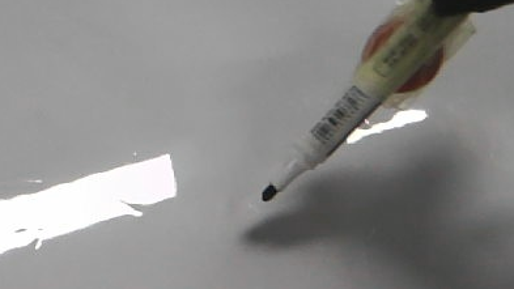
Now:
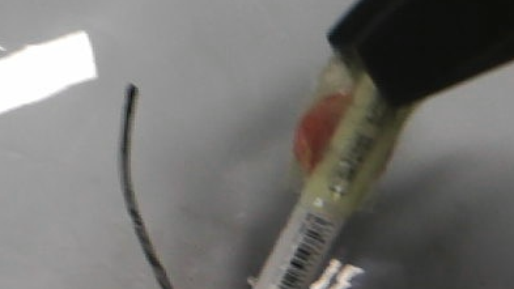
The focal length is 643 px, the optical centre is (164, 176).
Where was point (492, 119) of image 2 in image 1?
out of view
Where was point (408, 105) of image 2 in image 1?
moved
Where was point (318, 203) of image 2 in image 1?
moved
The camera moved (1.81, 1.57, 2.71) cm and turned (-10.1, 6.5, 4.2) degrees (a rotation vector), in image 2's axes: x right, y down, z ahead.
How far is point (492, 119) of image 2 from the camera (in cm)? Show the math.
In image 1: out of view, so can't triangulate
Depth by eye: about 32.9 cm
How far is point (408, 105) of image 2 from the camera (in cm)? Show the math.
In image 1: it moved, so can't triangulate
Depth by eye: about 16.8 cm
